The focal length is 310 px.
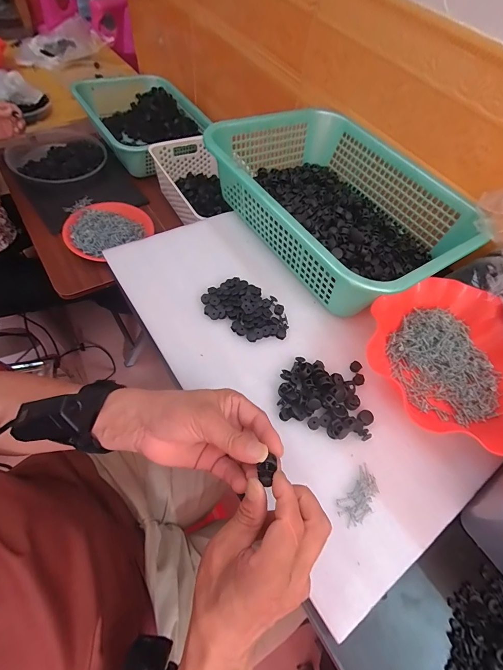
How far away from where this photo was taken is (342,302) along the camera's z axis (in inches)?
16.34

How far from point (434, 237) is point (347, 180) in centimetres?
19.8

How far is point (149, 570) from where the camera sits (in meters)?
0.371

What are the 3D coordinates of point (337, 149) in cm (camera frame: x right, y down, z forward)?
(16.4, -35.1, 60.5)

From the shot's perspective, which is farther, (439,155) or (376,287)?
(439,155)

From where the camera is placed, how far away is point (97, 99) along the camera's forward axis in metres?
1.018

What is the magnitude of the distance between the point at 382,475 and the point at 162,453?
0.760 feet

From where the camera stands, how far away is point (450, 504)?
31.7 cm

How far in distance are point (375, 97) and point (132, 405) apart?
0.654 metres

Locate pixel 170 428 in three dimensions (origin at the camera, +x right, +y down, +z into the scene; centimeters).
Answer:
(-7.0, 8.2, 27.2)

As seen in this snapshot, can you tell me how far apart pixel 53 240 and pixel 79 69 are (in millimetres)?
852

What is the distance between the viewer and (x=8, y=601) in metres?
0.242

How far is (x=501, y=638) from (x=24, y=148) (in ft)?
4.308

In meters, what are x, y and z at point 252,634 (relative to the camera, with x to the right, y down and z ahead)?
(0.001, 0.212, 0.215)

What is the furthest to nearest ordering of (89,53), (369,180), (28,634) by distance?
(89,53)
(369,180)
(28,634)

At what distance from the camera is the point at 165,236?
0.496 m

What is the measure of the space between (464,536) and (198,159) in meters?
0.983

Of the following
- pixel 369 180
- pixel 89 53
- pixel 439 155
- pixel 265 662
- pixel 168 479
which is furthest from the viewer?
pixel 89 53

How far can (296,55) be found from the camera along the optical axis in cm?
63.7

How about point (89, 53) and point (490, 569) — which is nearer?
point (490, 569)

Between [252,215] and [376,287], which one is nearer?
[376,287]

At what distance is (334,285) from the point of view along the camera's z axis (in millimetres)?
393

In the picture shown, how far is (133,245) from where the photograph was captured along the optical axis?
1.576 feet
